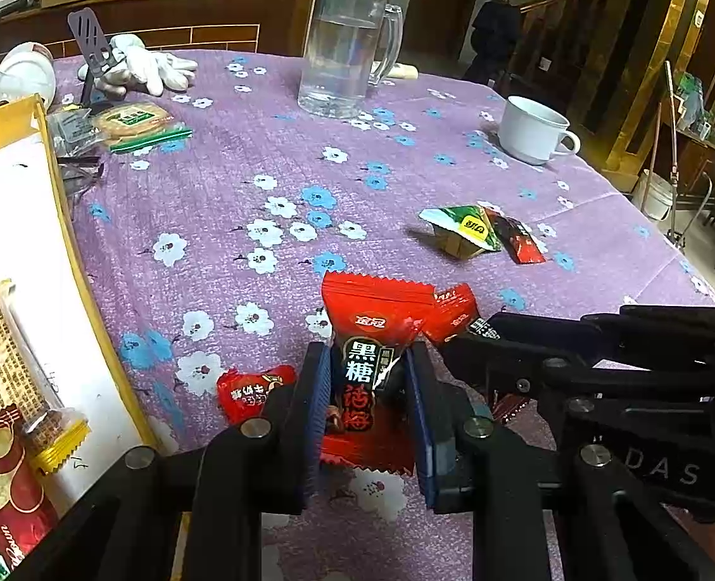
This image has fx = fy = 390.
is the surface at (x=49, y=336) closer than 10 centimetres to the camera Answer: Nope
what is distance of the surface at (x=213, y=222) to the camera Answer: About 24.1 centimetres.
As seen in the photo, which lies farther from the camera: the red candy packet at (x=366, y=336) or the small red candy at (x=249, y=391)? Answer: The small red candy is deeper.
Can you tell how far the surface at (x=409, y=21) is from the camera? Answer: 385.3 centimetres, roughly.
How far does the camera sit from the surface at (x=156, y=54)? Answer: The surface at (x=156, y=54) sits about 39.5 centimetres away.
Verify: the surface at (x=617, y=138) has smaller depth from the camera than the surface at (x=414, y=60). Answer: Yep
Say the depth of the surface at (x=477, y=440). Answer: Maybe 7.7 centimetres.
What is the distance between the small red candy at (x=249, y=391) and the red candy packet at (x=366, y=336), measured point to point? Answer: It's about 6.2 centimetres.
